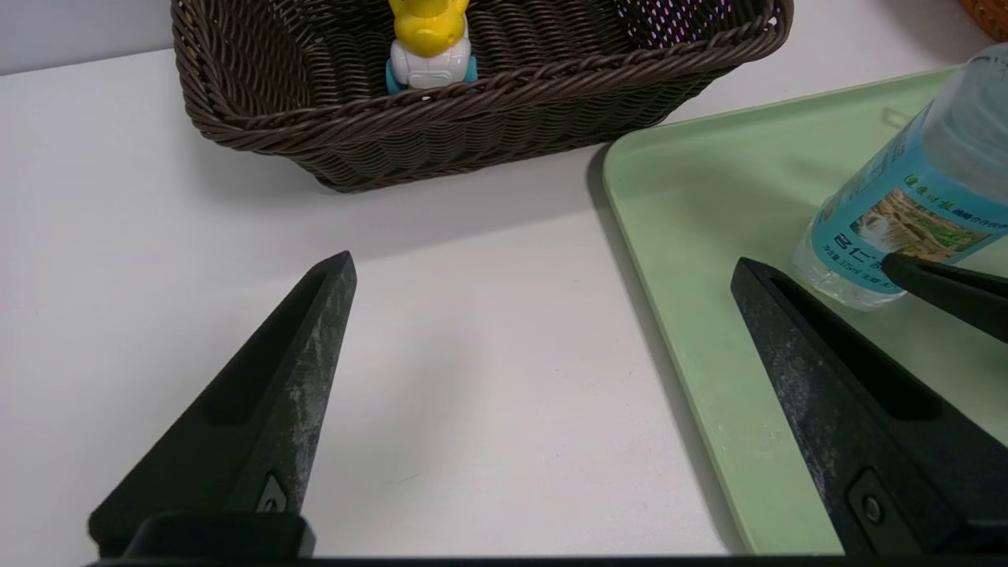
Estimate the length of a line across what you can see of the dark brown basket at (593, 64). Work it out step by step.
Real span ≈ 26.5 cm
Opposite edges: (184, 96), (693, 96)
Span in the image = 693 − 184 = 509 px
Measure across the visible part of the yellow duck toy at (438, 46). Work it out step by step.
Real span ≈ 4.8 cm
Opposite edges: (391, 46), (470, 46)
Span in the image = 470 − 391 = 79 px
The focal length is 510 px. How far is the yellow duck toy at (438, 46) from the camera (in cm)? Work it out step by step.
Depth = focal length × real span / span in the image = 510 × 4.8 / 79 = 31.0 cm
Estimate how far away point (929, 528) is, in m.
0.065
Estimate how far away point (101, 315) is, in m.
0.292
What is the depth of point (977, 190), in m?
0.195
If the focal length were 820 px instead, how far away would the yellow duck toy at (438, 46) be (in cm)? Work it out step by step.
Depth = focal length × real span / span in the image = 820 × 4.8 / 79 = 49.8 cm
